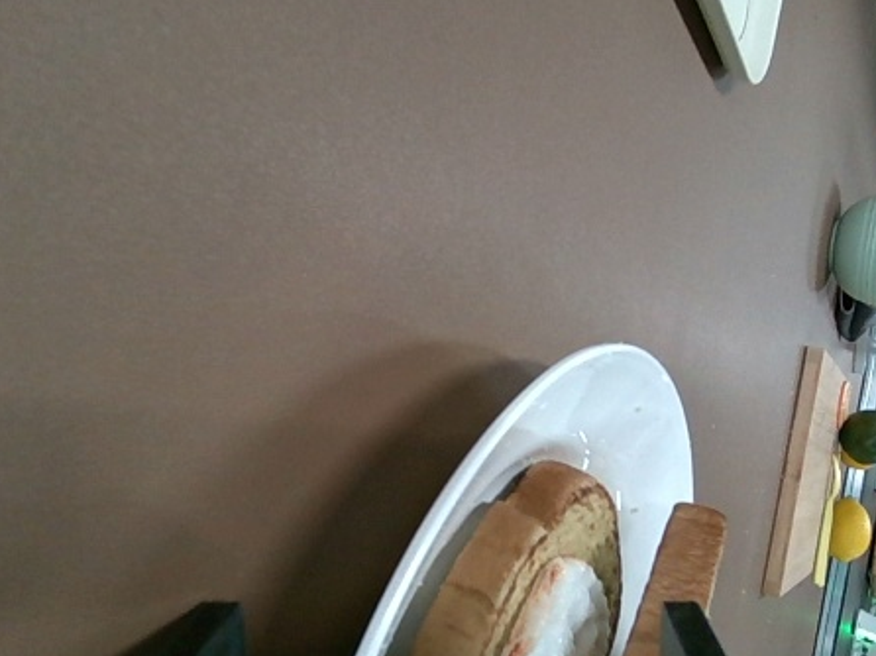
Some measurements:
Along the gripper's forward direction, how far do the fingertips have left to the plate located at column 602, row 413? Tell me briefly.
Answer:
That'd be 7.5 centimeters.
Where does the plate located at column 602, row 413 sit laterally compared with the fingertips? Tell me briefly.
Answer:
4.1 centimeters to the right to line up with the plate located at column 602, row 413.
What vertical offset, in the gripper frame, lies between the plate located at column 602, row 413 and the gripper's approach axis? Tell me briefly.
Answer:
You need 3.1 centimeters up.
